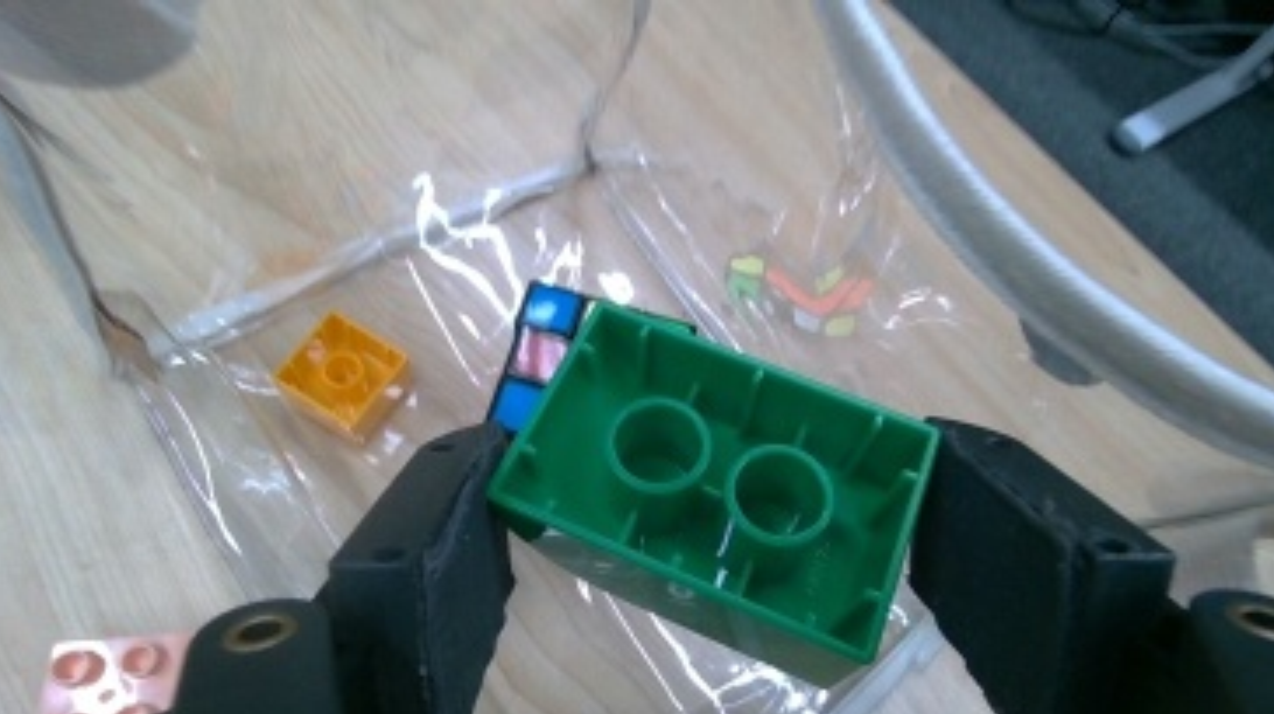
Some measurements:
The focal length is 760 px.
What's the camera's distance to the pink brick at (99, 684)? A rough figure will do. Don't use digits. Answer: two hundred four millimetres
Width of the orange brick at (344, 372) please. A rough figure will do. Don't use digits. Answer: thirty-five millimetres
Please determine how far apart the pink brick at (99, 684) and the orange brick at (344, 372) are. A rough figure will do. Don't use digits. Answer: one hundred twelve millimetres
